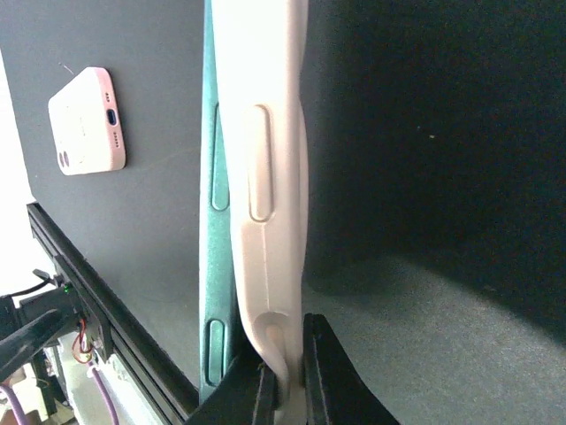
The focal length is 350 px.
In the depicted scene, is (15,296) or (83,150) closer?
(83,150)

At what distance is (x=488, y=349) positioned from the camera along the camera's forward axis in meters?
0.10

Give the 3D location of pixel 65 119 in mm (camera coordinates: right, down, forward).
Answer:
(-189, -83, 303)

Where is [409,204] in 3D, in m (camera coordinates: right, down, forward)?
(0.040, -0.003, 0.106)

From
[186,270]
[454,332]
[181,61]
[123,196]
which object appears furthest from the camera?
[123,196]

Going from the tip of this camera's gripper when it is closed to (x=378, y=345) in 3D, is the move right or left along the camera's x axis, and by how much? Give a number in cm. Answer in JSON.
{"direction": "right", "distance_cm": 3.4}

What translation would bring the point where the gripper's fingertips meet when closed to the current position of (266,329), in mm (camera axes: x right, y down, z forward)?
(-5, -12, -33)

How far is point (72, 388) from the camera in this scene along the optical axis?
29.36 inches

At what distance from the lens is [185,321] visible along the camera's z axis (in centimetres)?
24.7

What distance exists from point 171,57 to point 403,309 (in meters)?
0.17

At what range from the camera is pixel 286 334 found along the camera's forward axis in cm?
6.3

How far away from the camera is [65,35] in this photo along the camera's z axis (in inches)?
11.66

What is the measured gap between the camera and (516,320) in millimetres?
92

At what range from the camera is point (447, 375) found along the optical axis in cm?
10.9

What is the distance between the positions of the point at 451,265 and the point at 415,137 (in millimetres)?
39

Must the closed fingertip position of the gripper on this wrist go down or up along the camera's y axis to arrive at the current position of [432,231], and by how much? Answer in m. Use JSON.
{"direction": "up", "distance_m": 0.028}

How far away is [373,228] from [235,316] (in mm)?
67

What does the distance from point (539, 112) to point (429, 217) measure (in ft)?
0.12

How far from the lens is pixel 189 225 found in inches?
8.25

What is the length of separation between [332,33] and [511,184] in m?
0.07

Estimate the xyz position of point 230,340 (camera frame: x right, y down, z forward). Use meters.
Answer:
(-0.010, 0.025, 0.067)

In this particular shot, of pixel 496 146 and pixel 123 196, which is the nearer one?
pixel 496 146

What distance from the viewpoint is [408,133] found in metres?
0.10

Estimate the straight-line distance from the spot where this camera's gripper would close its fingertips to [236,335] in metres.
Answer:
0.03

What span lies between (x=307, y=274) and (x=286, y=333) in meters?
0.08

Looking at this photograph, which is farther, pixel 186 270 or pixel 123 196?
pixel 123 196

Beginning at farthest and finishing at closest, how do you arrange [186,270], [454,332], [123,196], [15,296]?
[15,296], [123,196], [186,270], [454,332]
